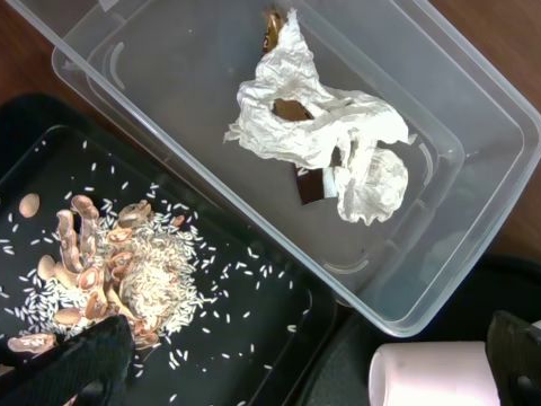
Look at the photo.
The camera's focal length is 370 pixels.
The gripper's remaining advance to be level with the black tray at (25, 157) is one hundred eighty-nine millimetres.
The left/right gap between the gripper fingers and the black tray at (25, 157) measures two hundred sixteen millimetres left.
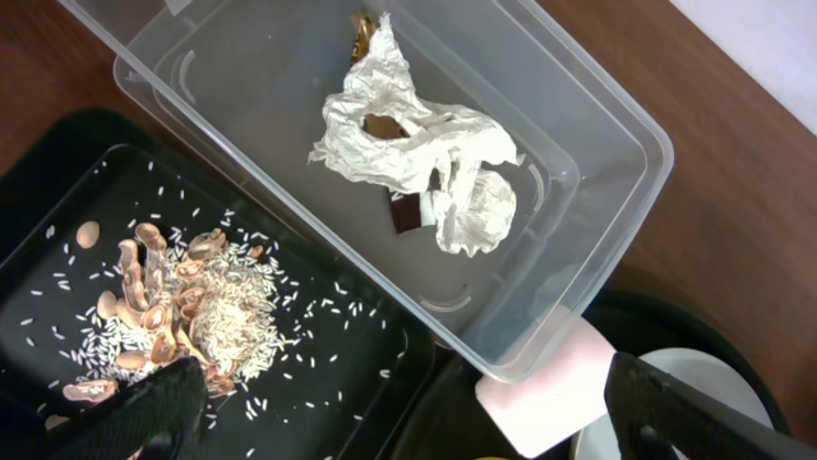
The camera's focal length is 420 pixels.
The gripper's remaining advance to be level with the black tray at (83, 178) is one hundred eighty-nine millimetres.
The left/right gap between the gripper fingers and the black tray at (83, 178) measures two hundred sixteen millimetres left.
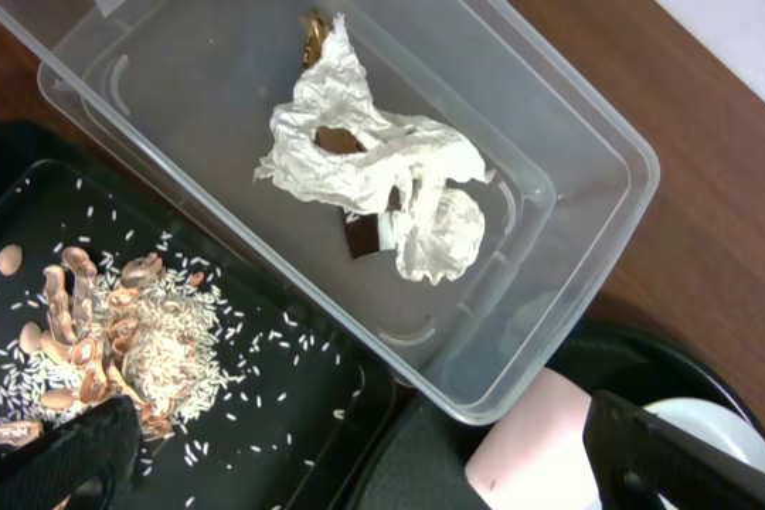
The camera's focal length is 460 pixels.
The gripper's remaining advance to be level with the black tray at (2, 200) is one hundred eighty-eight millimetres.
The left/right gap between the gripper fingers and the black tray at (2, 200) measures two hundred seventeen millimetres left.
